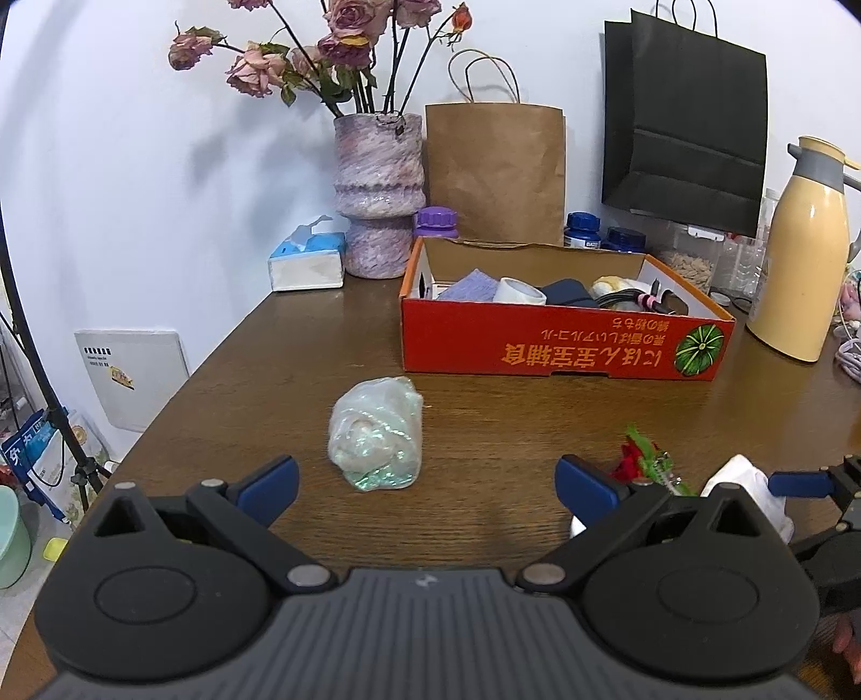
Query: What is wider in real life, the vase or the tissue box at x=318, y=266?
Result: The vase
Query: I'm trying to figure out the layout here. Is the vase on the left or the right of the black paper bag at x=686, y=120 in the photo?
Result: Left
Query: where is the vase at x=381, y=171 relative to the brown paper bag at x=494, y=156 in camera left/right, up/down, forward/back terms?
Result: Left 156 millimetres; down 41 millimetres; back 29 millimetres
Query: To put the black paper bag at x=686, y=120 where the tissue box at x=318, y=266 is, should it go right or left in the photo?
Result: Left
